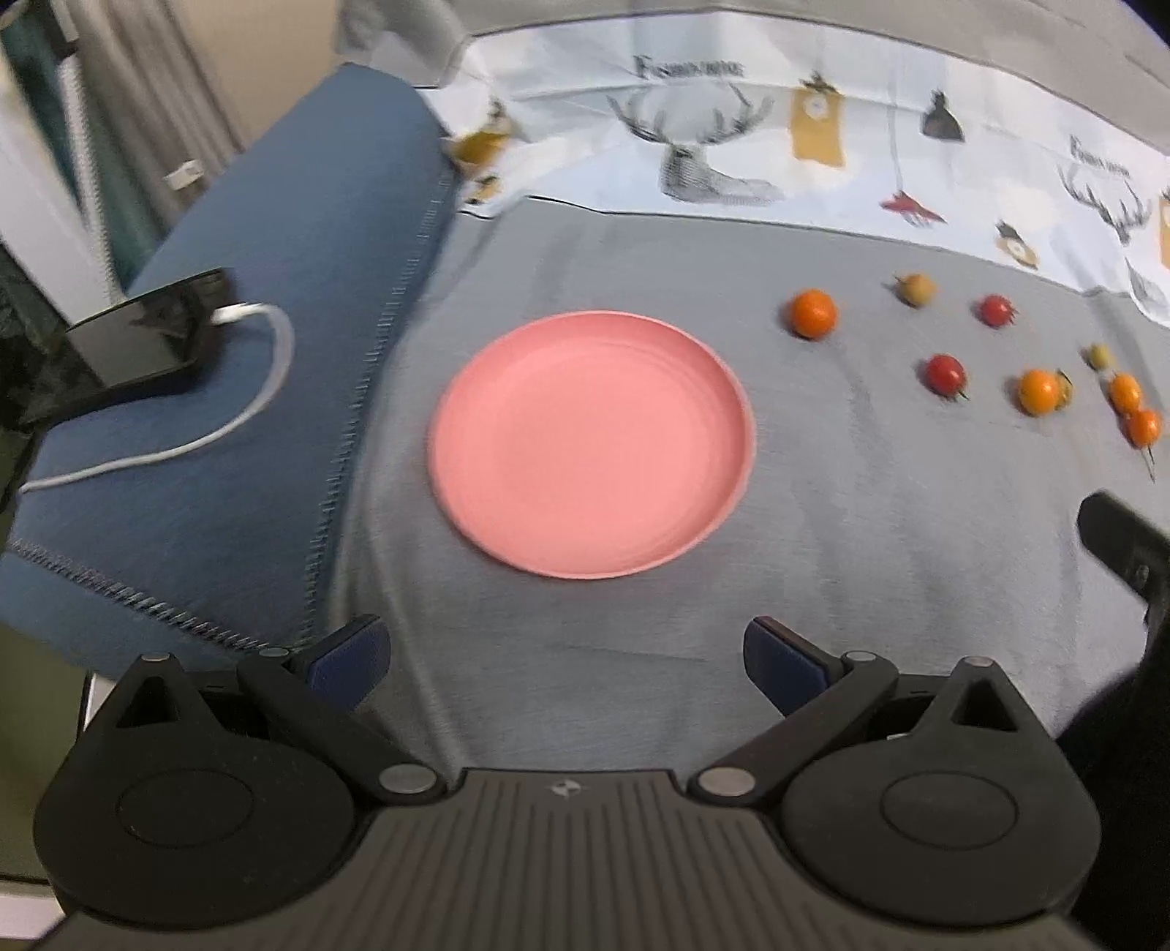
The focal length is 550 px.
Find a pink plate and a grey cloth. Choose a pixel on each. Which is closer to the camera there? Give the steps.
Pink plate: at (594, 440), depth ≈ 35.3 cm
Grey cloth: at (904, 523), depth ≈ 30.4 cm
Depths: 30.4 < 35.3
Closer: grey cloth
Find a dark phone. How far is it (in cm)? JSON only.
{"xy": [148, 344], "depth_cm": 22.0}
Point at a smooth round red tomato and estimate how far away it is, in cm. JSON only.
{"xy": [944, 371], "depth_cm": 33.5}
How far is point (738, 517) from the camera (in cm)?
32.1
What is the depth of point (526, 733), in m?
0.28
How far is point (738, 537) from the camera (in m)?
0.32
